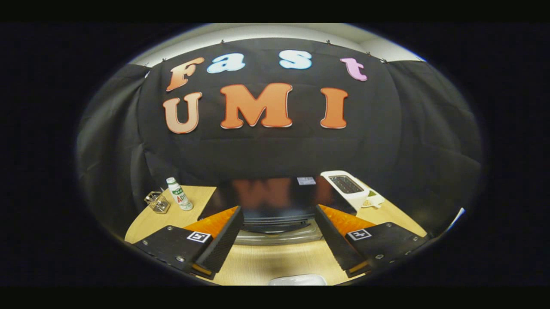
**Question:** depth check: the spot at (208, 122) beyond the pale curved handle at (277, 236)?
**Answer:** yes

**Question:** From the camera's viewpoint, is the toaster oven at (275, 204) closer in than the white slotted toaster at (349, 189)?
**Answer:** yes

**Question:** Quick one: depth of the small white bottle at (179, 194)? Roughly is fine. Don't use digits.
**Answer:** forty-three centimetres

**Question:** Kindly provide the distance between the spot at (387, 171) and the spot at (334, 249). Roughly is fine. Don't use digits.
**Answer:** one hundred fourteen centimetres

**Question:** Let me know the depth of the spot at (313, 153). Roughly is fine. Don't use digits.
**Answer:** eighty-three centimetres

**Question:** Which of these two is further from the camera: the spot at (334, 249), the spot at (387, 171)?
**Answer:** the spot at (387, 171)

